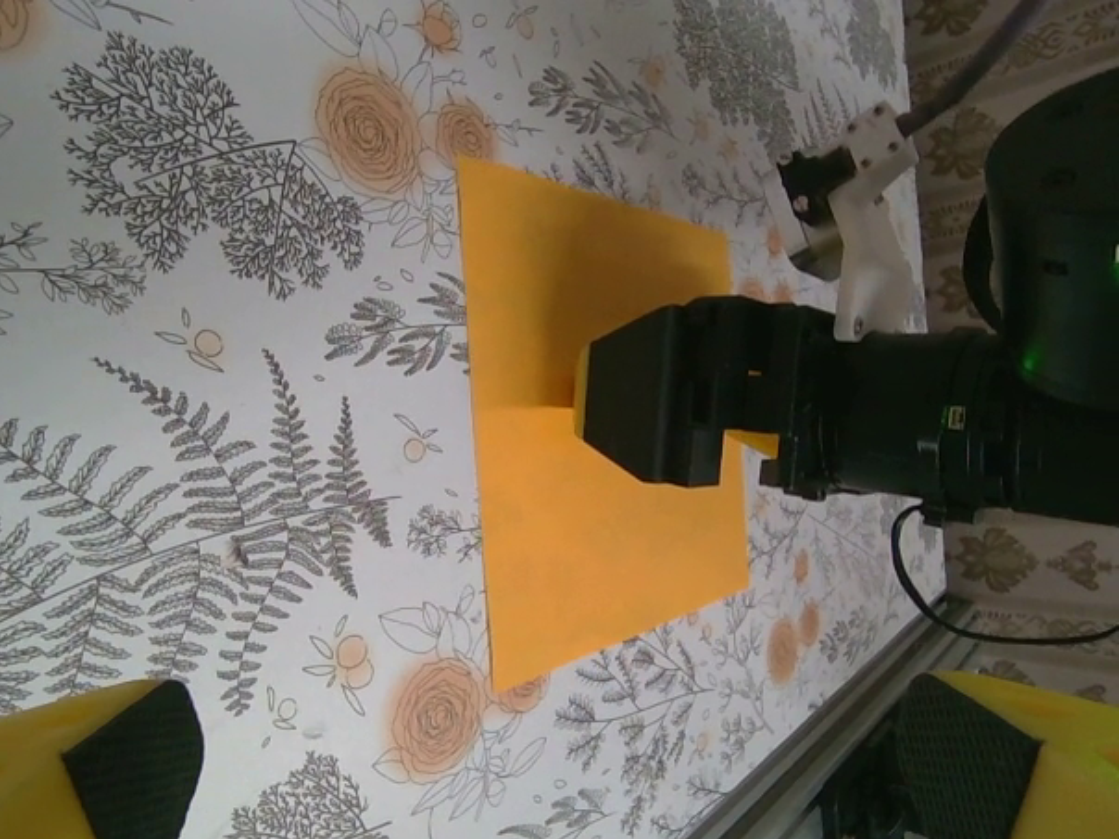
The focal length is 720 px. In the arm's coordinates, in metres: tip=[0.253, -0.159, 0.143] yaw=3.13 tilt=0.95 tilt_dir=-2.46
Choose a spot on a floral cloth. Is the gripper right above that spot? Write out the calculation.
Floral cloth: at (202, 473)
Going straight down, the gripper lands at: (172, 618)
Offset right in the picture ≈ 0.007 m
Offset up in the picture ≈ 0.037 m
Picture right, in the arm's axes = (cos(yaw), sin(yaw)) = (cos(3.13), sin(3.13)) = (-1.000, 0.012)
Picture up, in the arm's axes = (-sin(yaw), cos(yaw)) = (-0.012, -1.000)
Move = offset right × picture right + offset up × picture up = 0.007 × (-1.000, 0.012) + 0.037 × (-0.012, -1.000) = (-0.007, -0.037) m
New position = tip + move = (0.253, -0.159) + (-0.007, -0.037) = (0.246, -0.196) m
Length of the move = √((-0.007)² + (-0.037)²) = 0.038 m
Lined up (within 0.02 m)? 0.038 ≥ 0.02, so no
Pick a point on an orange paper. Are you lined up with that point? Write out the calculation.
Orange paper: at (597, 556)
Going straight down, the gripper lands at: (172, 618)
Offset right in the picture ≈ 0.172 m
Offset up in the picture ≈ 0.006 m
Picture right, in the arm's axes = (cos(yaw), sin(yaw)) = (cos(3.13), sin(3.13)) = (-1.000, 0.012)
Picture up, in the arm's axes = (-sin(yaw), cos(yaw)) = (-0.012, -1.000)
Move = offset right × picture right + offset up × picture up = 0.172 × (-1.000, 0.012) + 0.006 × (-0.012, -1.000) = (-0.172, -0.004) m
New position = tip + move = (0.253, -0.159) + (-0.172, -0.004) = (0.081, -0.163) m
Length of the move = √((-0.172)² + (-0.004)²) = 0.172 m
Lined up (within 0.02 m)? 0.172 ≥ 0.02, so no
